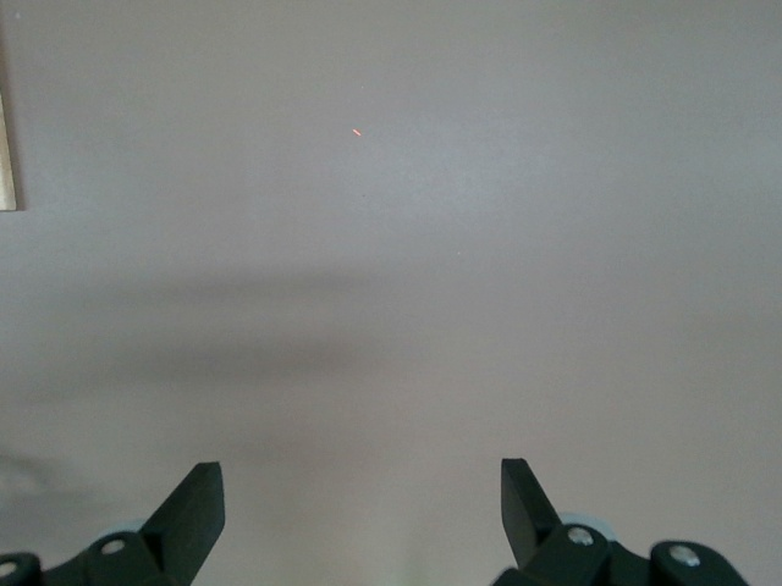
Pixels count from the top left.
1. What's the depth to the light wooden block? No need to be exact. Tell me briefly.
Depth: 56 cm.
